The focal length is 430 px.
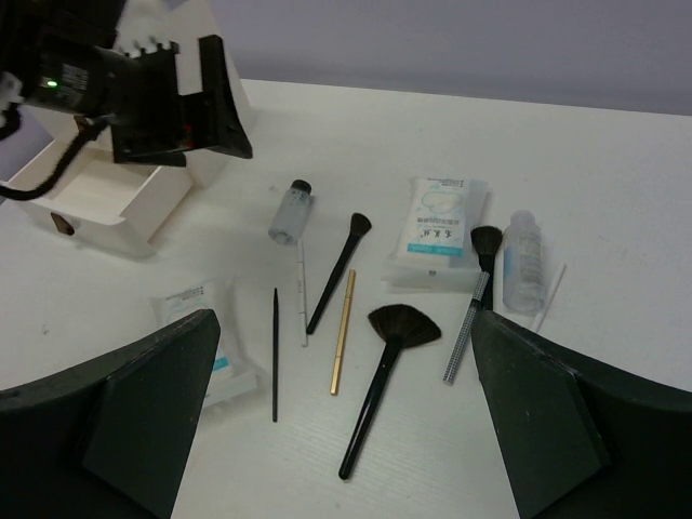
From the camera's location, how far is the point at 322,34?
0.714 meters

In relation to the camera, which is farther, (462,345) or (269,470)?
(462,345)

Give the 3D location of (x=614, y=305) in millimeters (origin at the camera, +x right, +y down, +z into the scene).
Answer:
(284, 50, 439)

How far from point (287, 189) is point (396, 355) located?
30.1 centimetres

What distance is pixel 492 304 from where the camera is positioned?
0.460 metres

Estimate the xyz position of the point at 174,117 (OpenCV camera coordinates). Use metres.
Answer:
(-0.142, -0.119, 0.358)

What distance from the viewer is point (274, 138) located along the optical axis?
0.696m

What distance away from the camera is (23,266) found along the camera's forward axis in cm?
62.8

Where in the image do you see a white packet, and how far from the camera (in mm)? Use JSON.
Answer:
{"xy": [435, 227], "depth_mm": 487}

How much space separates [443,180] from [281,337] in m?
0.275

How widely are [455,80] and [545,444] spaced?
70.1cm

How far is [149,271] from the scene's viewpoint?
1.894ft

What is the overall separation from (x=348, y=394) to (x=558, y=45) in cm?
55.1

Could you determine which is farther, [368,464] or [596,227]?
[596,227]

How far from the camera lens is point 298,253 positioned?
0.550 metres

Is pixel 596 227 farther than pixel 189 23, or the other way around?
pixel 189 23

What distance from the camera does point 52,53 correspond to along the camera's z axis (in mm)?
273

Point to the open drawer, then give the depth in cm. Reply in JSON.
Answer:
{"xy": [103, 205], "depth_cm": 67.3}

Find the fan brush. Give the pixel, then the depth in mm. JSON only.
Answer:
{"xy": [391, 350], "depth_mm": 446}

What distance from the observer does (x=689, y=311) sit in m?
0.422
